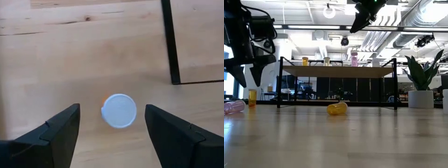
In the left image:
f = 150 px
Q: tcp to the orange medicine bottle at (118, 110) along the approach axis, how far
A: That'd be 6 millimetres.
